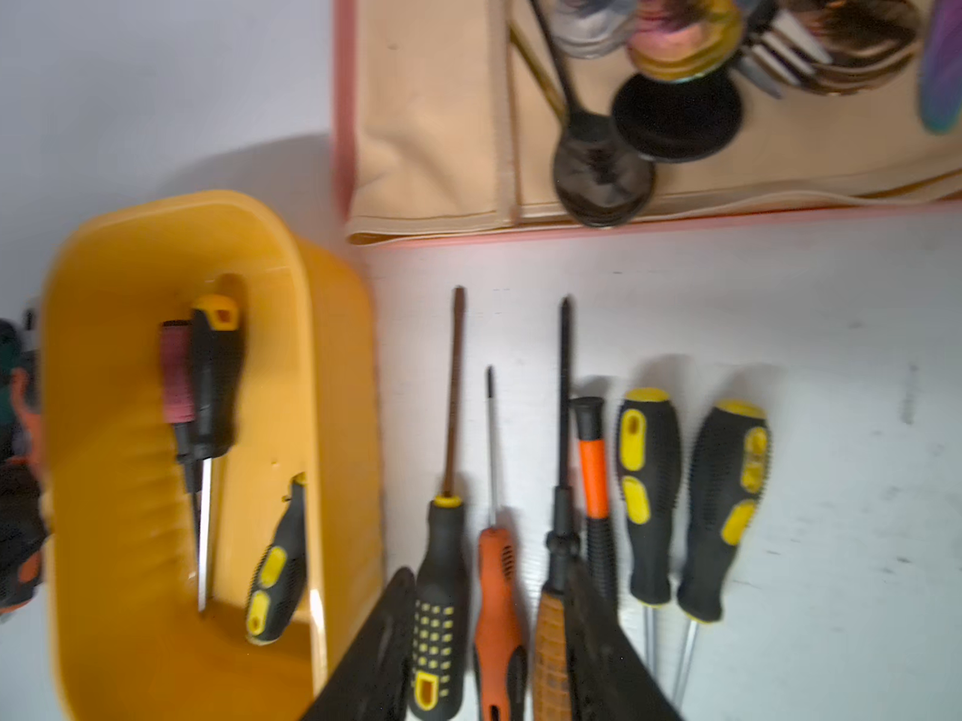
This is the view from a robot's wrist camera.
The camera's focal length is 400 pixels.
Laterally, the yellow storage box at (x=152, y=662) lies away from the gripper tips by 7 inches to the left.
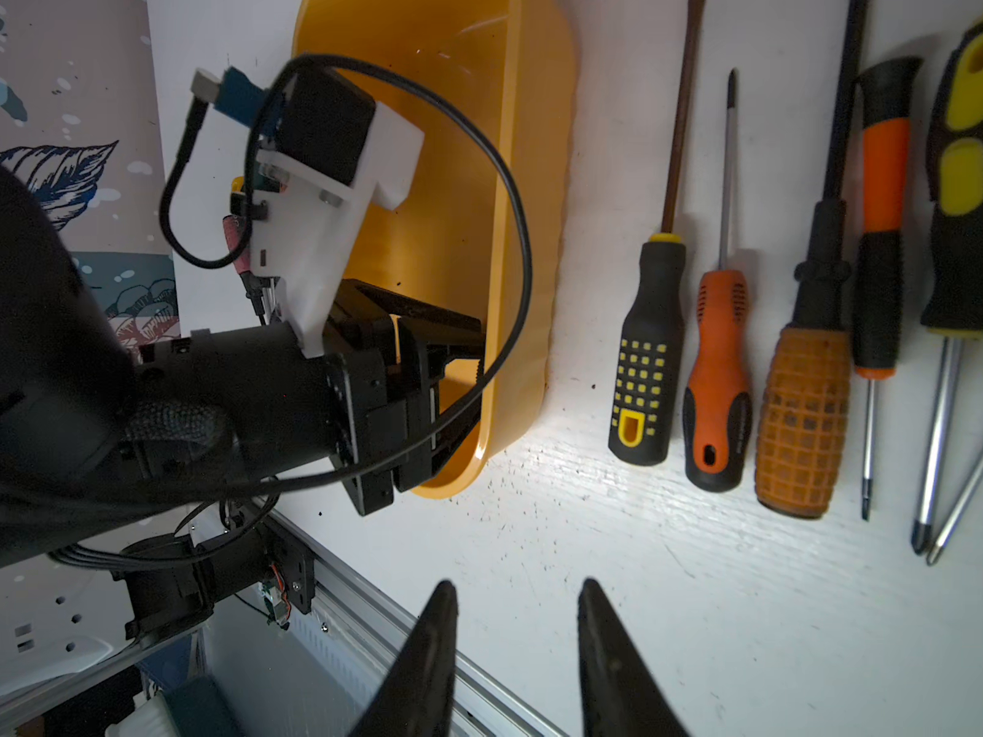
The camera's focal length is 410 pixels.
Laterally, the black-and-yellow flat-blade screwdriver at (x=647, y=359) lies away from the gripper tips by 2 inches to the right.
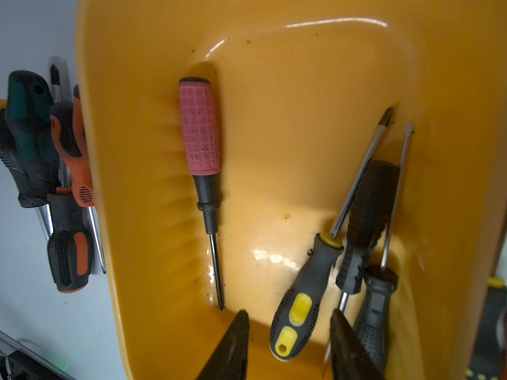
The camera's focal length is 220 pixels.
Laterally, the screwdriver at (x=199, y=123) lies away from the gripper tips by 2 inches to the left.
